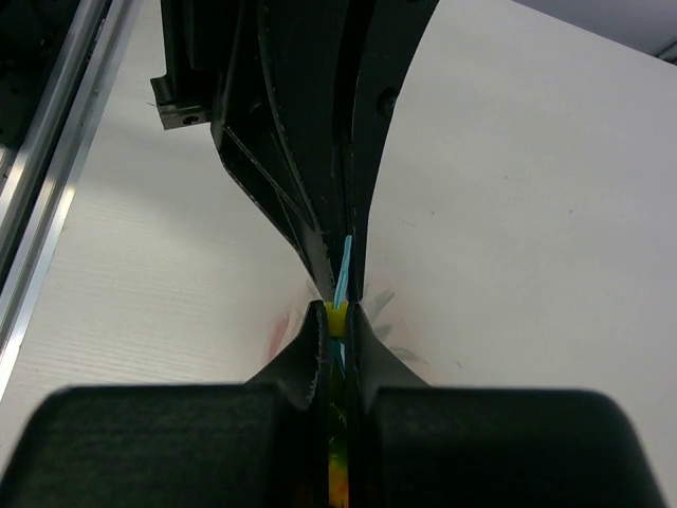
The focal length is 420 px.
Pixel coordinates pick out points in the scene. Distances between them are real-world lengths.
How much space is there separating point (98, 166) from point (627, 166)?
0.607 m

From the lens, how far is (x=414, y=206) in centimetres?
44.3

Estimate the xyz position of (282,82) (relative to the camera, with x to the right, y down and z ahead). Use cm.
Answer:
(-1.5, -4.5, 10.4)

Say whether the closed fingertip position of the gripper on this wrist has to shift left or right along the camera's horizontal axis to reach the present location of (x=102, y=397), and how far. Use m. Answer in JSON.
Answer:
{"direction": "left", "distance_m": 0.018}

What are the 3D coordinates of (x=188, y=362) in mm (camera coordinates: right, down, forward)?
(-136, 92, 364)

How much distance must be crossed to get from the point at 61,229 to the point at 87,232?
2.1 centimetres

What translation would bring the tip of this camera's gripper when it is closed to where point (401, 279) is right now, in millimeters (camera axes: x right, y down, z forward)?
(62, 2, 275)

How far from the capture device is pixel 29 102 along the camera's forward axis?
0.365 m

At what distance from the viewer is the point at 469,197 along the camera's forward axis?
1.512 feet

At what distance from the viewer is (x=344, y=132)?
127mm

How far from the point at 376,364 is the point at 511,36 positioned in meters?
0.564

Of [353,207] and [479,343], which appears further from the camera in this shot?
[479,343]

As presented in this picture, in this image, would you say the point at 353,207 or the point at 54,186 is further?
the point at 54,186

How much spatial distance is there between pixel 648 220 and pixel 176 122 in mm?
575

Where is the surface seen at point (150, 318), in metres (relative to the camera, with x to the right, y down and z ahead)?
(-0.169, 0.052, 0.363)

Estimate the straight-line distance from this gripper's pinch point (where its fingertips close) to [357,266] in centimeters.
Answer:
1.8

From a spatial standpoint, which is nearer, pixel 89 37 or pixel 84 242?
pixel 84 242

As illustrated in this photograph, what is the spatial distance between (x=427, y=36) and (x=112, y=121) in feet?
1.179

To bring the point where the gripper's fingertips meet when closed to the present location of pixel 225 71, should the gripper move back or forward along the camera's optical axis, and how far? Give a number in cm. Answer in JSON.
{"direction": "back", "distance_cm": 2.4}

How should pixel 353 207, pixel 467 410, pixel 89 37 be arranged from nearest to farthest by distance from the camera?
pixel 467 410 < pixel 353 207 < pixel 89 37

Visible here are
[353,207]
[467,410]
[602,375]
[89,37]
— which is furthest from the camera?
[602,375]

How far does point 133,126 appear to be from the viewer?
1.276ft

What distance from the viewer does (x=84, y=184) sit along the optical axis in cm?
37.0

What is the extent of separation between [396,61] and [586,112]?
52.1 centimetres

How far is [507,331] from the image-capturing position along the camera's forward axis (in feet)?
1.453

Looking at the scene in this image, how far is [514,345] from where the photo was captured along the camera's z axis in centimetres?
44.2

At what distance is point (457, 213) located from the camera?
1.488 ft
